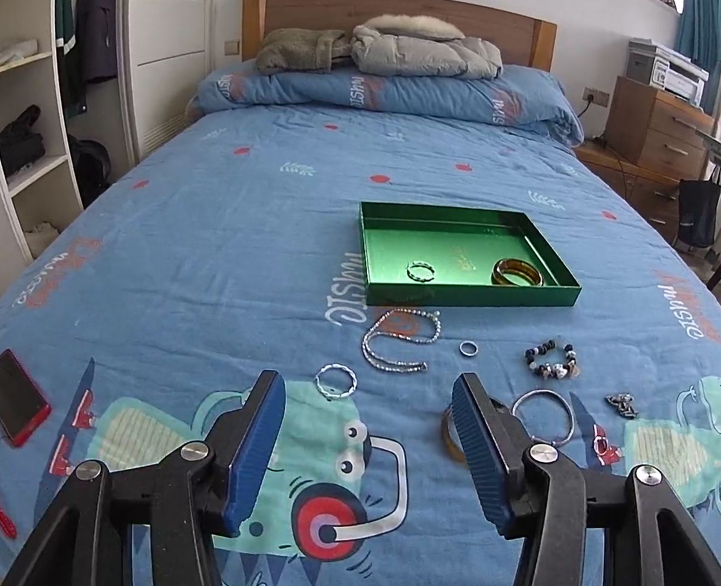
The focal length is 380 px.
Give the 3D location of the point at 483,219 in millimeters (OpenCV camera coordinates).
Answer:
(216, -128, 630)

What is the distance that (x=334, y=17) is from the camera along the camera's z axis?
1455 millimetres

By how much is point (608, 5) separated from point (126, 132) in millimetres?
2449

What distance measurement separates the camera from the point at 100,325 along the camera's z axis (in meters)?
0.408

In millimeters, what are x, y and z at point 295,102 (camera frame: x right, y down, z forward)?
(-251, -726, 1295)

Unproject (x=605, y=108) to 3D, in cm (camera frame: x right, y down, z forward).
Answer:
(139.1, -103.8, 161.5)

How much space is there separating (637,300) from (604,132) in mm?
1789

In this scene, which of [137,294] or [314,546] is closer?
[314,546]

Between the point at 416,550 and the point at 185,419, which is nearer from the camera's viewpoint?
the point at 416,550

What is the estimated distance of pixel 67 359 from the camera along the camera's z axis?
0.363 metres

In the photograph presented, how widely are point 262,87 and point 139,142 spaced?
0.560 m

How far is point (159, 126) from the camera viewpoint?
1372 mm

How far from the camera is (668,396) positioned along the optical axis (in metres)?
0.347

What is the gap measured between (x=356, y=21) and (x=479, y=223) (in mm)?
1460

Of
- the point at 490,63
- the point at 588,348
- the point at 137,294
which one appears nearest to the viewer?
the point at 588,348

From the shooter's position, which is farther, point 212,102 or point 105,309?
point 212,102

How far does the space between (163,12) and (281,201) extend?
1.329 meters

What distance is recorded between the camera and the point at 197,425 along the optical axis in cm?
32.4

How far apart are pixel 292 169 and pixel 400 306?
479 mm

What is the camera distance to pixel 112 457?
28.4 cm

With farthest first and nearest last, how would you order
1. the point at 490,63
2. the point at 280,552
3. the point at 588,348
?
the point at 490,63, the point at 588,348, the point at 280,552

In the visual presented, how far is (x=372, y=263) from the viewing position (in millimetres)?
526

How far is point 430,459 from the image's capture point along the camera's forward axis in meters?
0.315
